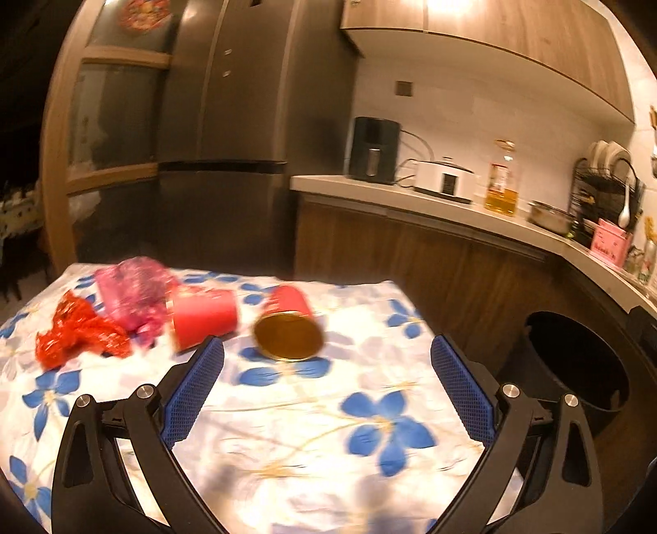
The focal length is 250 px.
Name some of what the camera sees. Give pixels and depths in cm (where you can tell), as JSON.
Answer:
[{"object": "black trash bin", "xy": [575, 362]}, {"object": "flowered tablecloth", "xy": [311, 415], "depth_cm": 20.2}, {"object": "crumpled red wrapper", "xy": [78, 333]}, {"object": "pink wrapper", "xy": [131, 291], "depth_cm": 23.9}]

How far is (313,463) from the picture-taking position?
15.8cm

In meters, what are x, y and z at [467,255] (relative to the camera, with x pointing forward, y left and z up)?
(0.726, -0.453, 0.043)

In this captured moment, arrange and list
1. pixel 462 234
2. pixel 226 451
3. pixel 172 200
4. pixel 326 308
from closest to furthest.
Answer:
pixel 226 451 → pixel 326 308 → pixel 462 234 → pixel 172 200

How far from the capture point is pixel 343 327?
14.15 inches

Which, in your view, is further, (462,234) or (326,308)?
(462,234)

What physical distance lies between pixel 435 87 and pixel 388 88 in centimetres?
25.4

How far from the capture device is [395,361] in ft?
0.990

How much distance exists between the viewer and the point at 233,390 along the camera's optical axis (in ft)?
0.701

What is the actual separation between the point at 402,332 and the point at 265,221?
0.601m

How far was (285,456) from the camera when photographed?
0.527 ft

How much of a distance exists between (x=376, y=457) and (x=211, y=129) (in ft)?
3.324

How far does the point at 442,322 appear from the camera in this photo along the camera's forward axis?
2.726ft

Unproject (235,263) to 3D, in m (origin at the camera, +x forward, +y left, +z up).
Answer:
(0.925, 0.349, 0.022)

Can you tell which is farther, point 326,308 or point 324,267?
point 324,267

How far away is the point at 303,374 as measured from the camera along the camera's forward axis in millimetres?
251

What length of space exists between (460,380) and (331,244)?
0.832 m

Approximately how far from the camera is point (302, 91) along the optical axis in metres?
0.726
